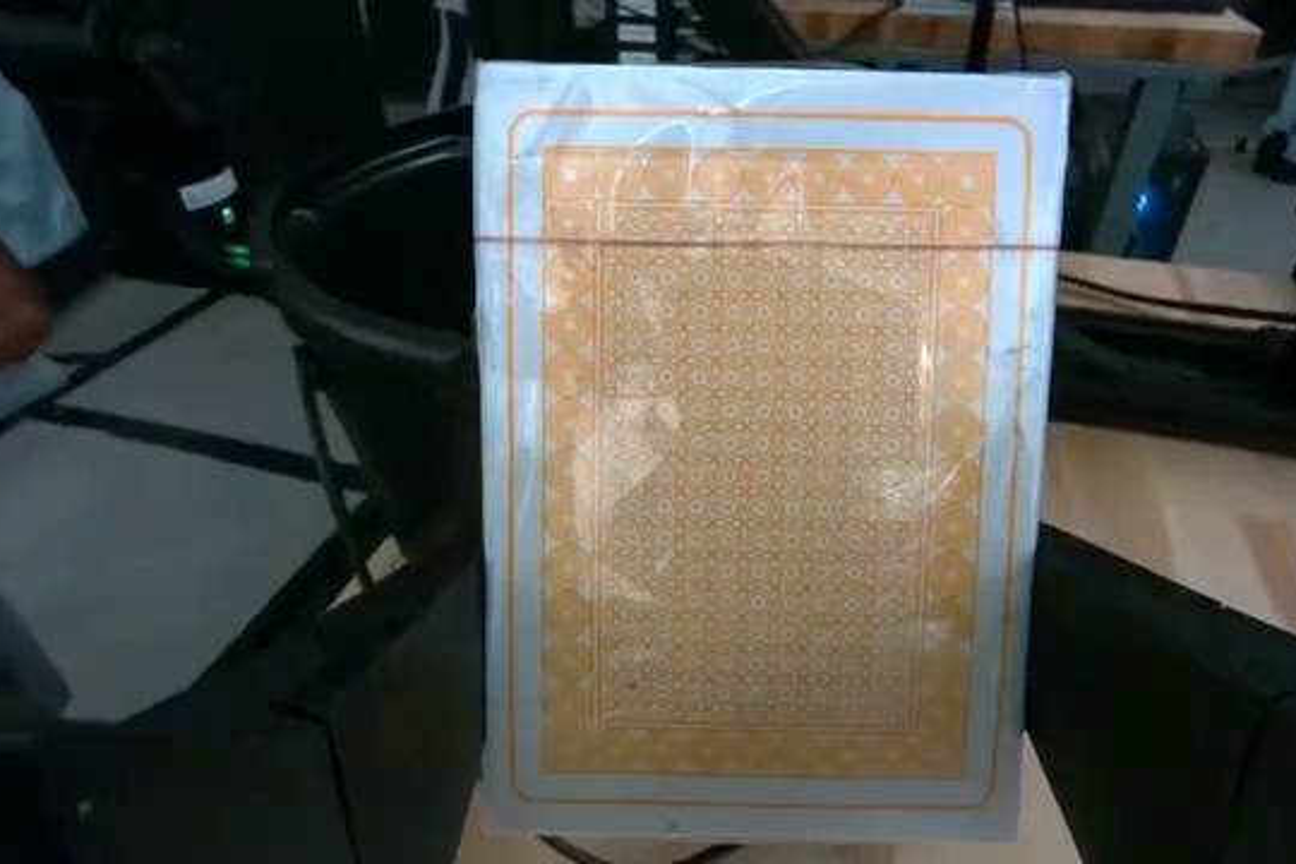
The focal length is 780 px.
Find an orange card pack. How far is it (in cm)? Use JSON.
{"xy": [759, 457], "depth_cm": 8.7}
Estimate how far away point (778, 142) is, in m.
0.083
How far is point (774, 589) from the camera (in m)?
0.089
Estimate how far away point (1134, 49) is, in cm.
108.1
